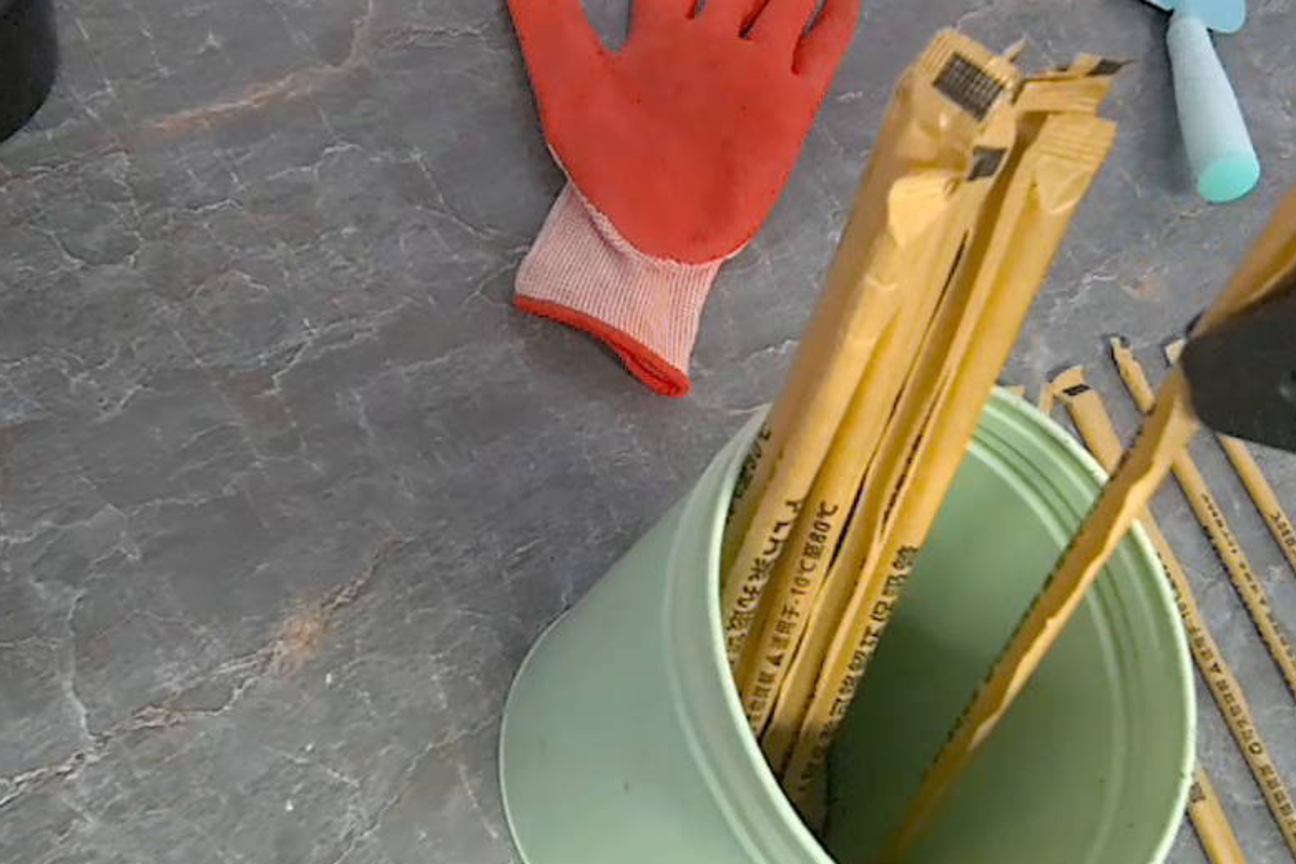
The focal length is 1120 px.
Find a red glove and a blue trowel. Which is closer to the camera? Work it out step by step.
Red glove: pixel (677, 88), depth ≈ 43.1 cm
Blue trowel: pixel (1195, 0), depth ≈ 55.2 cm
Comparison: 43.1 < 55.2
Closer: red glove
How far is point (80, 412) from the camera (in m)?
0.33
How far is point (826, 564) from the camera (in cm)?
21.6
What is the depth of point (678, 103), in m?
0.43
